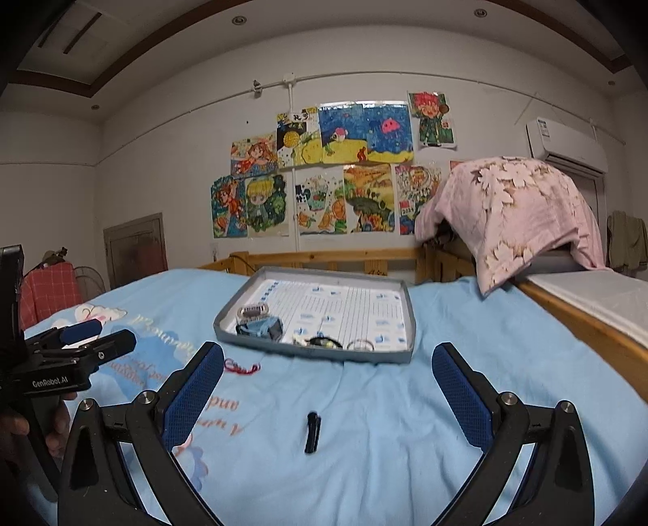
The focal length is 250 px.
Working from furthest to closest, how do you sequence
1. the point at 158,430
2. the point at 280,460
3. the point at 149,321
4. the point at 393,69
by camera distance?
the point at 393,69, the point at 149,321, the point at 280,460, the point at 158,430

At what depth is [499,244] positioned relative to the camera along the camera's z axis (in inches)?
17.85

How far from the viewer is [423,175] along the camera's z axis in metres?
1.19

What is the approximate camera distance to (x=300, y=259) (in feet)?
4.39

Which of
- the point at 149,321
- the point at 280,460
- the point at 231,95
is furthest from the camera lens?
the point at 231,95

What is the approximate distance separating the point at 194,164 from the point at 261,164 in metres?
0.51

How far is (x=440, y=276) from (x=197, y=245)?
57.85 inches

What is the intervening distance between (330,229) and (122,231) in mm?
1799

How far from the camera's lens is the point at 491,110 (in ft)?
3.34

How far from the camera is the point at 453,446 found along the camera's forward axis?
17.2 cm

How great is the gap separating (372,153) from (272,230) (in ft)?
2.30

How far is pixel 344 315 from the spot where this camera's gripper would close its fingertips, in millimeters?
364

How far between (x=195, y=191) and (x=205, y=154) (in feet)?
0.84

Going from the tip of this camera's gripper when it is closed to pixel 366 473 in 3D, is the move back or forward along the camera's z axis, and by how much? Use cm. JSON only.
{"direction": "forward", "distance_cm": 3.7}

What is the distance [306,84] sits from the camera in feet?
3.83

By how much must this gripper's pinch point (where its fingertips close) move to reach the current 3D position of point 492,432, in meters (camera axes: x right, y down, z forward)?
(0.048, 0.010, -0.080)

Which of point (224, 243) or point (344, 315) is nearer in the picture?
point (344, 315)

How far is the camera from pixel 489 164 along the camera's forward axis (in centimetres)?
55.9

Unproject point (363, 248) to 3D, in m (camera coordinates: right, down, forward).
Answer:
(0.203, -0.131, 1.325)

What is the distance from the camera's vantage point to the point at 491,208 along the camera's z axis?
1.582 feet

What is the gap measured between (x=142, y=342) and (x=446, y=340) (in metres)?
0.52

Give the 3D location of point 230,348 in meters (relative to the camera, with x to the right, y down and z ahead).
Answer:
(-0.169, 0.134, 0.404)

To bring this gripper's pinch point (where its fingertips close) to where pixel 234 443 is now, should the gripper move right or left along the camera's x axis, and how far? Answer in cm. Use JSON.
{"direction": "left", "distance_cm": 9.7}

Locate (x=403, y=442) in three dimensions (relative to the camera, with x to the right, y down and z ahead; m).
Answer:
(0.076, 0.167, 0.195)

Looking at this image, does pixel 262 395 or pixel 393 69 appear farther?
pixel 393 69

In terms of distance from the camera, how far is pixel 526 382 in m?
0.19

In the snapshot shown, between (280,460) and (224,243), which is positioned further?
(224,243)
